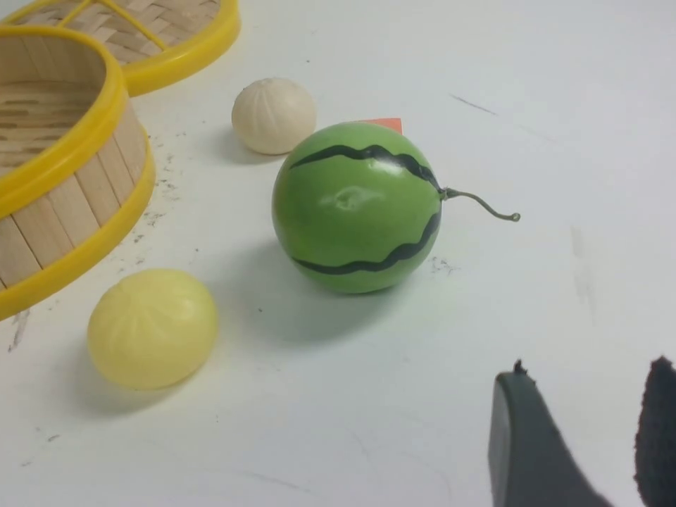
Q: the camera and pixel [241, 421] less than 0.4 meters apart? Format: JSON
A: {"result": true}
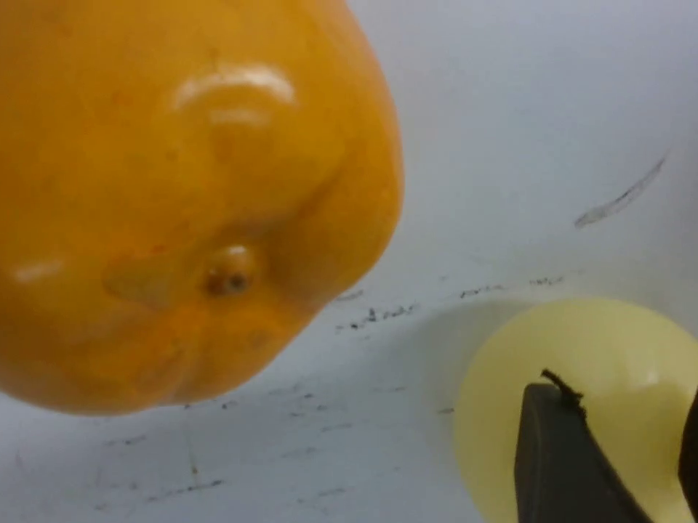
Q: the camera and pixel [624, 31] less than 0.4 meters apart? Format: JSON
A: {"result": true}
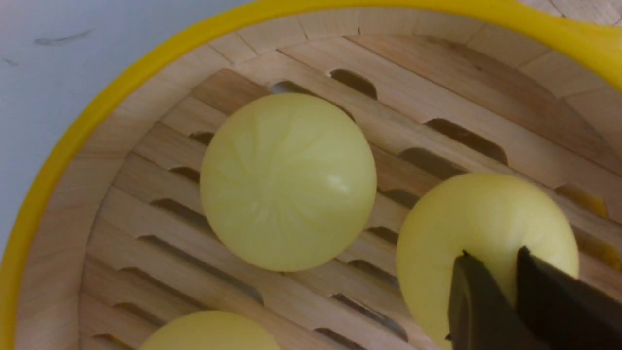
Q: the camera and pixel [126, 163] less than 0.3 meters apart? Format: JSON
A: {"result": true}
